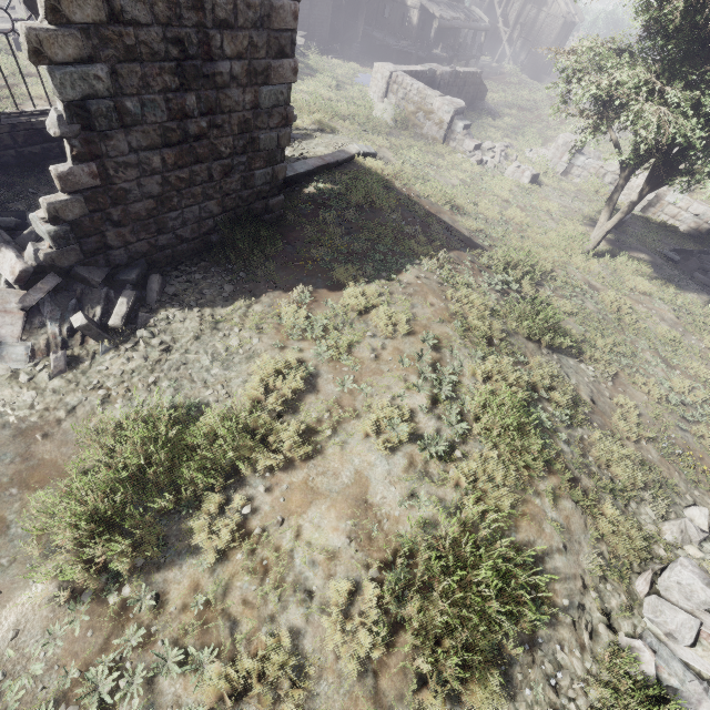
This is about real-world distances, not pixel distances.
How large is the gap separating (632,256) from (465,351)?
38.2ft

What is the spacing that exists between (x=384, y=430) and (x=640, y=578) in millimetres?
3821

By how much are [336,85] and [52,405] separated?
2665 cm

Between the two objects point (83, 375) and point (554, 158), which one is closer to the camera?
point (83, 375)

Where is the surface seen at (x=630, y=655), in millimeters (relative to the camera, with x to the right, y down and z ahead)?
(3059, 3330, 3939)

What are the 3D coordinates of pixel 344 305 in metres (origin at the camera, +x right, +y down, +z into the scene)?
(-0.22, -1.03, 7.42)

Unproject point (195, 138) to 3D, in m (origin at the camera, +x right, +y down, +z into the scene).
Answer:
(-2.96, -4.04, 6.61)

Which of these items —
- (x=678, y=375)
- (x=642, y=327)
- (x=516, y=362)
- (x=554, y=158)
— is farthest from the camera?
(x=554, y=158)

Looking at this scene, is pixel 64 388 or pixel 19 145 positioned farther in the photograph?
pixel 19 145

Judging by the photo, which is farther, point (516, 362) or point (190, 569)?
point (516, 362)

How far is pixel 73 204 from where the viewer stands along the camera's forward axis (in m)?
5.70

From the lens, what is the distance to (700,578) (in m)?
4.54

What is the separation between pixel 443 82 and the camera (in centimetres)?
2338

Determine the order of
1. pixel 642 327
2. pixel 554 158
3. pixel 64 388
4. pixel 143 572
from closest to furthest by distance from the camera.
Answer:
pixel 143 572 → pixel 64 388 → pixel 642 327 → pixel 554 158

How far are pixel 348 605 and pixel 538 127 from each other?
34235mm

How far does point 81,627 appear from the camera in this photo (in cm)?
379

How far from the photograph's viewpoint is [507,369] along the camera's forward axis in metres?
6.19

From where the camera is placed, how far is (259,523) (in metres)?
4.66

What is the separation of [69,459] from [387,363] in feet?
16.1

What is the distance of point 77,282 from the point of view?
6.49m

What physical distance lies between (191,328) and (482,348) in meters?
5.63

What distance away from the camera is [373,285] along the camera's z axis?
8023 millimetres

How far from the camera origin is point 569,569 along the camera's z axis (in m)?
4.45
